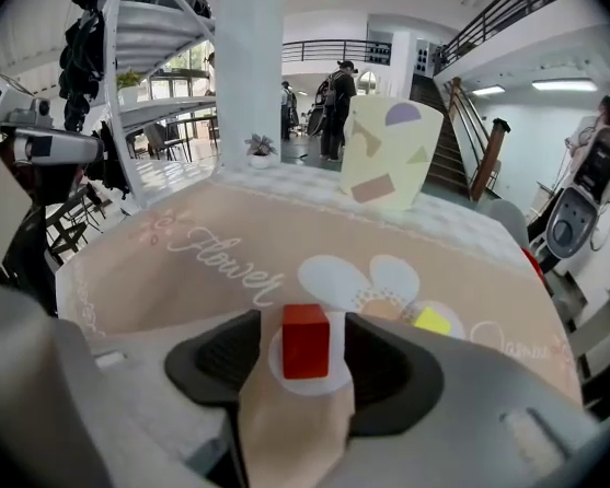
Question: How far is the yellow block at pixel (432, 318) from me, looking through this camera?
Answer: 0.116 m or so.

Question: Please verify whether the lens is less than 0.1 m from pixel (428, 146). (Y/N)
Answer: N

Question: Would pixel (259, 256) be more than 0.35 m from the camera in this shot? (Y/N)
Answer: N

Question: Is pixel (305, 316) in front of pixel (239, 252), as seen from the camera? (Y/N)
Answer: Y

Question: Please tell me the depth of the red block at pixel (306, 340) as seen from the camera.
Answer: It's 0.100 m away.

Question: How far away does pixel (213, 232) sit from the point where this was shot?
Answer: Approximately 0.209 m.

Question: how far is the red block at pixel (306, 340) from the yellow block at pixel (432, 318) in real life
Answer: The distance is about 0.109 m.

Question: Is it more than 0.4 m from the camera to pixel (217, 236)? (Y/N)
Answer: N

